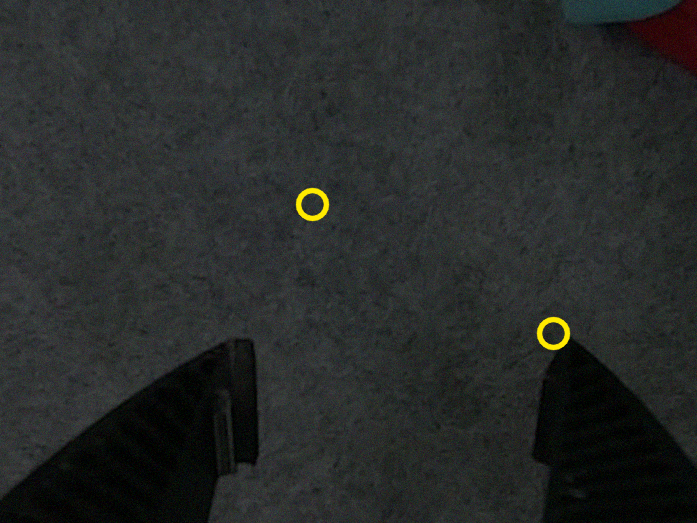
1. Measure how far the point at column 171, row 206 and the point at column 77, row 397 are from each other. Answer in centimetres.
4.9 cm
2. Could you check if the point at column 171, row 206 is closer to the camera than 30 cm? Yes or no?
Yes
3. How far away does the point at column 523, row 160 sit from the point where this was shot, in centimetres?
17.8 cm
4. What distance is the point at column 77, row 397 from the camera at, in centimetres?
18.4 cm
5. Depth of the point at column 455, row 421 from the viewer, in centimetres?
19.0 cm
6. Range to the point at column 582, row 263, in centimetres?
18.4 cm
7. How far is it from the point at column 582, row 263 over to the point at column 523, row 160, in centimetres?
2.6 cm
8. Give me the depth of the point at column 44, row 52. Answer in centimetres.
16.6 cm
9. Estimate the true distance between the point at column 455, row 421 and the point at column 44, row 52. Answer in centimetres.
11.9 cm
